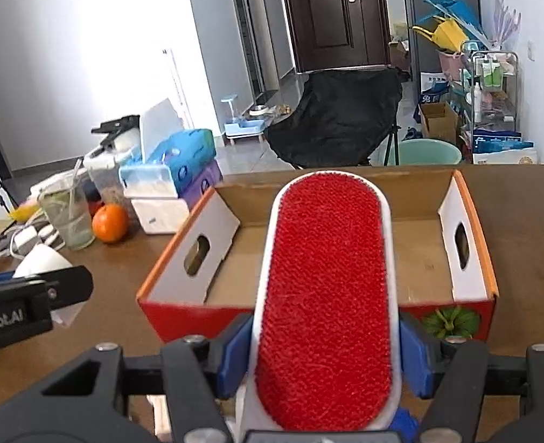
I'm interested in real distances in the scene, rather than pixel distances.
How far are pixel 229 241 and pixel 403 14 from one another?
443.7cm

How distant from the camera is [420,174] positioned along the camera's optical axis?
1.543 feet

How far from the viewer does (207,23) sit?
2.745 meters

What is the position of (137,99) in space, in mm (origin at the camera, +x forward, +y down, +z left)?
(2986, -962, 1098)

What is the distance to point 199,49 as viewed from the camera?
2.654 meters

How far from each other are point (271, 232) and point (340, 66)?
4865 millimetres

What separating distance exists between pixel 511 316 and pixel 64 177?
0.775m

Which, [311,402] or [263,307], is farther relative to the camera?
[263,307]

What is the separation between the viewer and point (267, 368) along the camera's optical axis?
11.8cm

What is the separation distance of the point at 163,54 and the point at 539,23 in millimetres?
2408

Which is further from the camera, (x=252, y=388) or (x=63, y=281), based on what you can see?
(x=63, y=281)

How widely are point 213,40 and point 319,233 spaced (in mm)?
3090

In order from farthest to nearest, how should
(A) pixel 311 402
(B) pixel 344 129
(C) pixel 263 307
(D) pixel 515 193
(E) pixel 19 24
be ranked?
(E) pixel 19 24 → (B) pixel 344 129 → (D) pixel 515 193 → (C) pixel 263 307 → (A) pixel 311 402

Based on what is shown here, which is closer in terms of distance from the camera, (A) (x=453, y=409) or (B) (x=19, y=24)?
(A) (x=453, y=409)

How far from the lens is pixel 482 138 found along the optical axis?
1.781 metres

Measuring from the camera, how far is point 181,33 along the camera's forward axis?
260.5 cm

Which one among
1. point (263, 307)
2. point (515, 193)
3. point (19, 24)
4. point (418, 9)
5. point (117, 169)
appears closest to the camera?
point (263, 307)

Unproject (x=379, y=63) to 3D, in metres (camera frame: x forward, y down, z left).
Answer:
(4.397, -1.884, -1.243)

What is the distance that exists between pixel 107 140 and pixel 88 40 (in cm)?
282.8

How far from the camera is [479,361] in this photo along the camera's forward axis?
0.077 m

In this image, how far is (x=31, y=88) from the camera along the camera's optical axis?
3210 mm

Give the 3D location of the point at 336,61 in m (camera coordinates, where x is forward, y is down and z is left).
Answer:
(4.551, -1.943, -0.739)

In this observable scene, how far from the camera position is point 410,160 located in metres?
1.972
